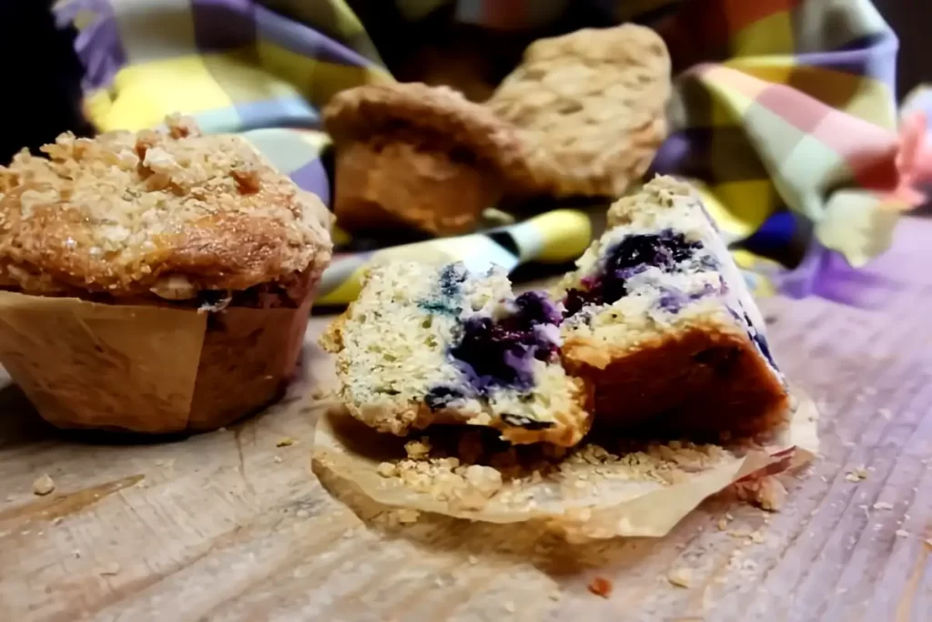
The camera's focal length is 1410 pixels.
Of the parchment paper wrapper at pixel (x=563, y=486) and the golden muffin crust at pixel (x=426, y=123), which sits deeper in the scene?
The golden muffin crust.
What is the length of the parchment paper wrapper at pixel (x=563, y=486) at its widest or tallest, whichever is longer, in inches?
It measures roughly 4.8 in.
